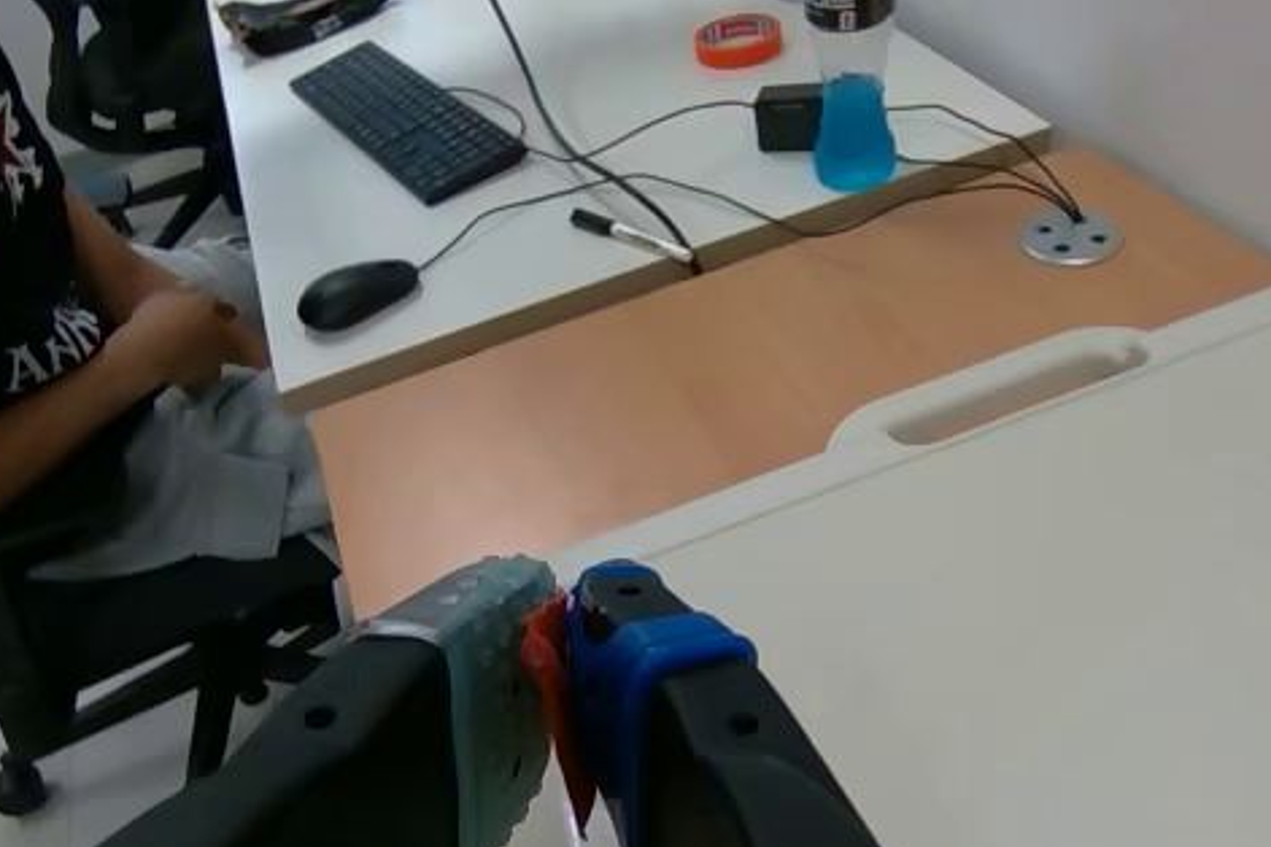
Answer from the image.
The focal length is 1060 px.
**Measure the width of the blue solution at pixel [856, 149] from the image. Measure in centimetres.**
5 centimetres

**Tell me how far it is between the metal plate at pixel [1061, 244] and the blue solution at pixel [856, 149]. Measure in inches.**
7 inches

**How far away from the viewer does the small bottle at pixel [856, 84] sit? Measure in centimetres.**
83 centimetres

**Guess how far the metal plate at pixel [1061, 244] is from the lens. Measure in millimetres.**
786 millimetres

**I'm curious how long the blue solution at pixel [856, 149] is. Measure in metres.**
0.09 metres

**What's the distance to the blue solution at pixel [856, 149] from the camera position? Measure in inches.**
34 inches

